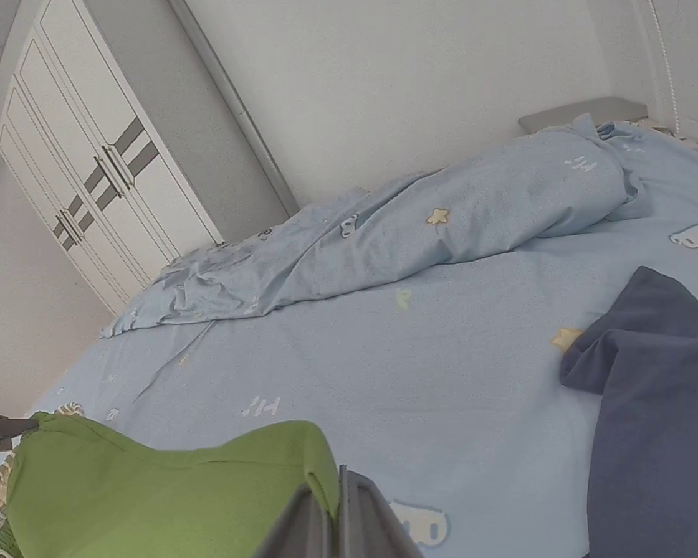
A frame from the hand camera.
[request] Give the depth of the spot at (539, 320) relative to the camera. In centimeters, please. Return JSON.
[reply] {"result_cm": 29.2}
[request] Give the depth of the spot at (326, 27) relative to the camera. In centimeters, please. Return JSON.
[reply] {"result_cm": 119.1}
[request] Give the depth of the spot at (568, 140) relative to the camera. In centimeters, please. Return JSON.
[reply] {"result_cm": 46.7}
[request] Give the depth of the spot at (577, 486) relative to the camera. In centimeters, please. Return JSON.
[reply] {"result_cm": 15.7}
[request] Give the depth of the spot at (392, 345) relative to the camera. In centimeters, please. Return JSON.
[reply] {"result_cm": 35.8}
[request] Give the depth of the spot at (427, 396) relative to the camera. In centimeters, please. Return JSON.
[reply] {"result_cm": 27.7}
